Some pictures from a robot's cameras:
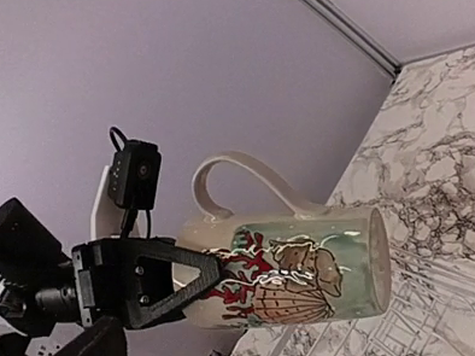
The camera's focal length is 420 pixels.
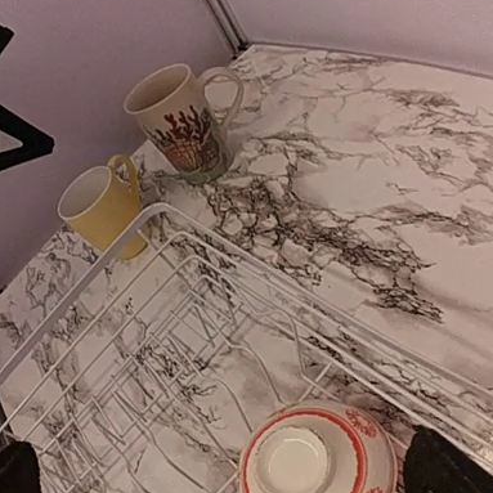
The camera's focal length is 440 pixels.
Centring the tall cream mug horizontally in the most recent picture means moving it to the right.
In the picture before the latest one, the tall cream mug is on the right.
